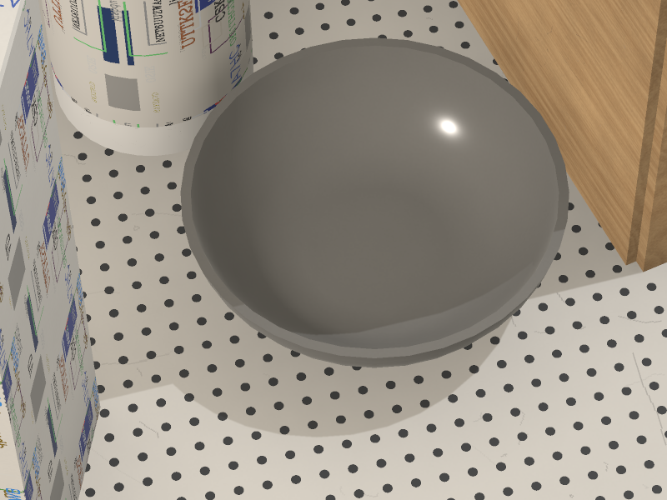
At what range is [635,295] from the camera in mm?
875

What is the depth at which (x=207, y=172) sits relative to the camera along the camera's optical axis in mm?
870

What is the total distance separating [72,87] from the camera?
89.2 cm

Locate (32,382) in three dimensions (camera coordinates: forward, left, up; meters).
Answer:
(0.749, 0.077, -0.034)

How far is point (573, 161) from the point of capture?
2.922ft

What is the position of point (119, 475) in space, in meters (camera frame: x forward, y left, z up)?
(0.844, 0.061, -0.065)

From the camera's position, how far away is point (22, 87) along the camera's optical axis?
2.266 ft

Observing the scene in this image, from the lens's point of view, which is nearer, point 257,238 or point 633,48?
point 633,48

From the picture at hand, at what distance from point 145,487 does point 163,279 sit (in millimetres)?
71

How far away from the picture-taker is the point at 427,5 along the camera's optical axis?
3.073ft

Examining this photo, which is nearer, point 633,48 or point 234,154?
point 633,48

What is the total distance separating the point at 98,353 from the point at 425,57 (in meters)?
0.13

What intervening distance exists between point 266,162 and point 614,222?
10.6 cm

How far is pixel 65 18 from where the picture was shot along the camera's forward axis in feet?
2.83

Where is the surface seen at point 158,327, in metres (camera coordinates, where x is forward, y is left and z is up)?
(0.871, 0.052, -0.023)

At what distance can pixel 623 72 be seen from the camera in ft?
2.69

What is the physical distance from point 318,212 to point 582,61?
0.315 feet

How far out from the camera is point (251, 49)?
2.974 feet

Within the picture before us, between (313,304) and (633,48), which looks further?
(313,304)

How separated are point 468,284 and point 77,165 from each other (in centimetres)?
12.8

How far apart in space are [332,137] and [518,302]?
0.312ft
